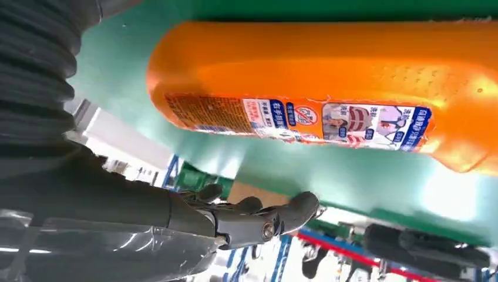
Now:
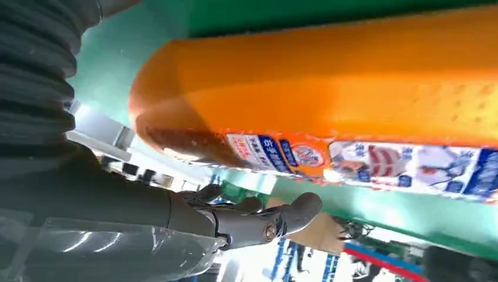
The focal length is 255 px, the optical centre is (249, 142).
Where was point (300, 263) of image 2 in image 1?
[255, 250]
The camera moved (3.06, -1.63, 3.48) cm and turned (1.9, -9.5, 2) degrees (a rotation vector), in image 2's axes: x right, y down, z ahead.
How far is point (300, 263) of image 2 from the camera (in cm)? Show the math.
Match in image 1: (255, 250)
Lens distortion: small
Without the rotation = (255, 250) rotated by (-1.9, 9.5, -2) degrees = (302, 261)
Parallax in x = 302 − 300 = 2 px, too small to triangulate
Depth by eye ≈ 366.4 cm
